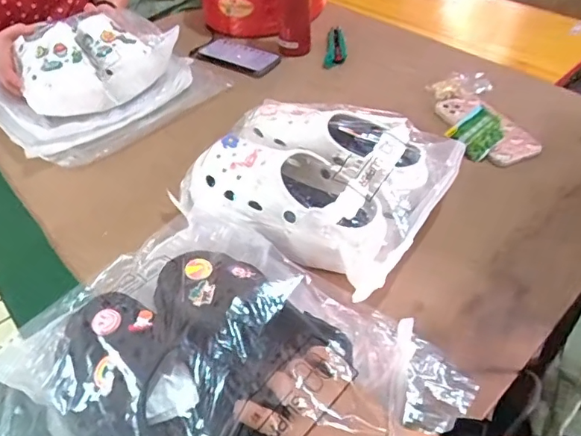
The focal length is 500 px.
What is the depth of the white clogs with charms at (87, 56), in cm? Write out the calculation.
Edge pixels: (15, 62), (177, 38)
Actual span: about 29.5 cm
Span in pixels = sqrt((177 - 15)^2 + (62 - 38)^2) = 164 px
Distance from the camera = focal length * actual span / span in pixels = 500 * 29.5 / 164 = 89.9 cm
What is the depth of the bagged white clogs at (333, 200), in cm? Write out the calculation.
Edge pixels: (208, 147), (409, 250)
Actual span: about 29.9 cm
Span in pixels = sqrt((409 - 208)^2 + (250 - 147)^2) = 226 px
Distance from the camera = focal length * actual span / span in pixels = 500 * 29.9 / 226 = 66.2 cm
